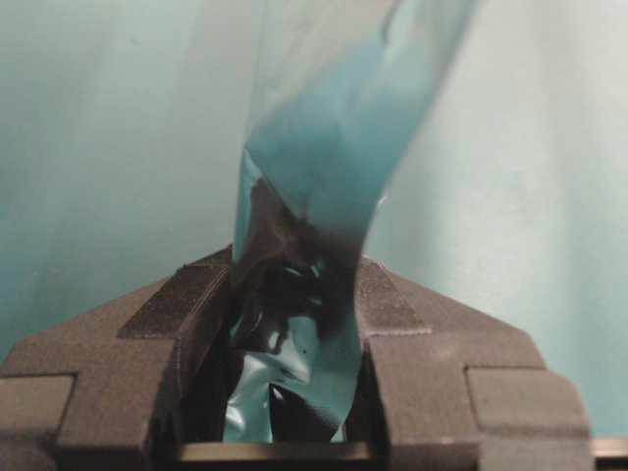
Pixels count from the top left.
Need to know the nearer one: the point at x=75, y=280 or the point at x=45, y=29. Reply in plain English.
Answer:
Of the point at x=75, y=280 and the point at x=45, y=29, nearest the camera position is the point at x=75, y=280.
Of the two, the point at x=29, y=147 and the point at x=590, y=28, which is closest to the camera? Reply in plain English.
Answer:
Weighing the point at x=29, y=147 against the point at x=590, y=28 for camera distance, the nearer is the point at x=29, y=147.
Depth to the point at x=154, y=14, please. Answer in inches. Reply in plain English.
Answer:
From the lens, the point at x=154, y=14 is about 8.6 in away.
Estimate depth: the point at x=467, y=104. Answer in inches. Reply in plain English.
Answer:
From where the picture was taken, the point at x=467, y=104 is about 8.8 in away.
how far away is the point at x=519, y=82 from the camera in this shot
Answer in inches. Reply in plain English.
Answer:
The camera is separated from the point at x=519, y=82 by 9.2 in.
